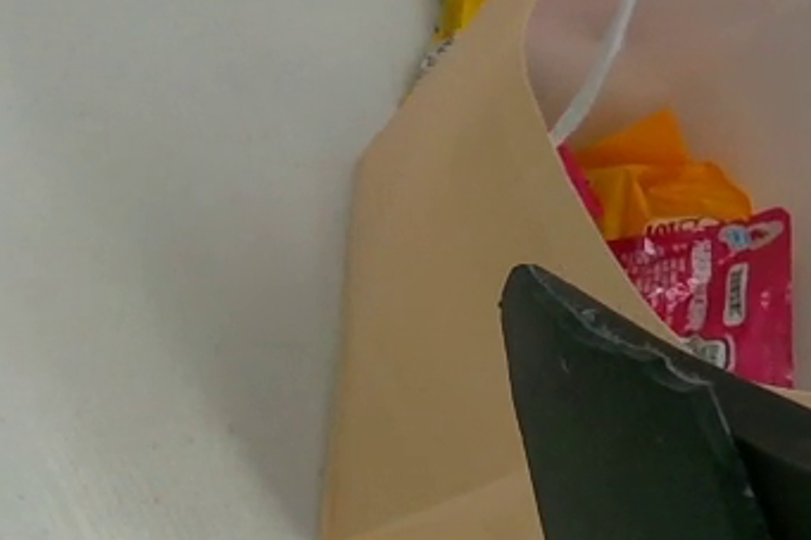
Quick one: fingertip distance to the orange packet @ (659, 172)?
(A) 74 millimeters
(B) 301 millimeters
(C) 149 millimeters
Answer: B
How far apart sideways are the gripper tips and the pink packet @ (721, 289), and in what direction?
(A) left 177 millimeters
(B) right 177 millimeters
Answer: B
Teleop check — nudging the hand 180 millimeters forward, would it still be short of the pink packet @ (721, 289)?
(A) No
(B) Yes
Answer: A
